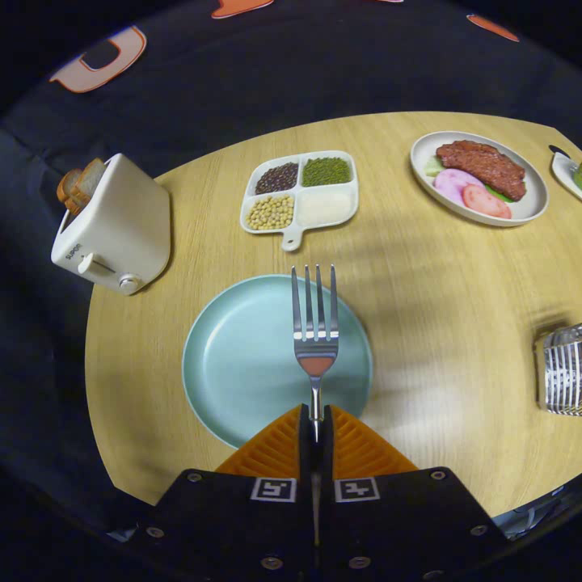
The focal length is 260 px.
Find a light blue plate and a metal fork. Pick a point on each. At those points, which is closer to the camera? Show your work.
Light blue plate: pixel (243, 377), depth ≈ 27.9 cm
Metal fork: pixel (315, 346), depth ≈ 15.7 cm
Comparison: 15.7 < 27.9
Closer to the camera: metal fork
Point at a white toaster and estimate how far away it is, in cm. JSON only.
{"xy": [111, 247], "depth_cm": 25.9}
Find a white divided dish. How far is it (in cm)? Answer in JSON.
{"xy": [333, 196], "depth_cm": 32.9}
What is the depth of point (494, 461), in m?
0.187
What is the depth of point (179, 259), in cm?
37.4
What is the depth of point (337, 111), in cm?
43.5
